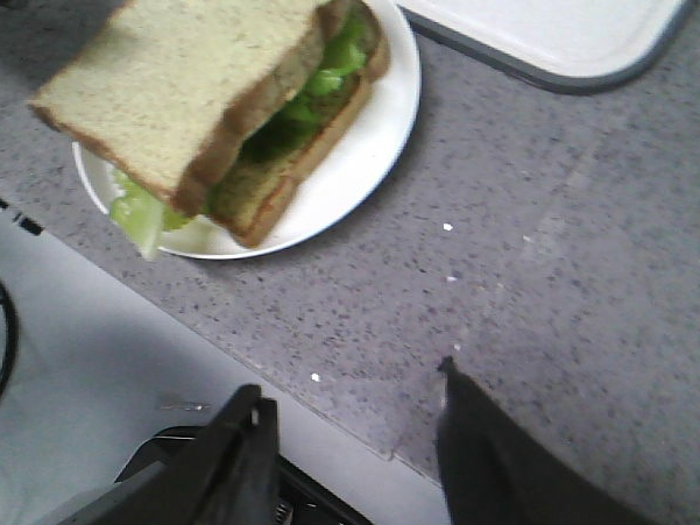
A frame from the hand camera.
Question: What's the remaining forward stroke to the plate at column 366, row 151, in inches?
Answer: 7.8 inches

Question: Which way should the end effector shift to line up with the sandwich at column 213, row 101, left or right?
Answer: left

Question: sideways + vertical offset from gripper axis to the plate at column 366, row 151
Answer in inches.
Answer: right by 0.3 inches / up by 0.9 inches

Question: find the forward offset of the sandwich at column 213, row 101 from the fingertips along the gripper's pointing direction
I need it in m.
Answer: 0.149 meters

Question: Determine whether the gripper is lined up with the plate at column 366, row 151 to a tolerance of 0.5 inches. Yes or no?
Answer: no

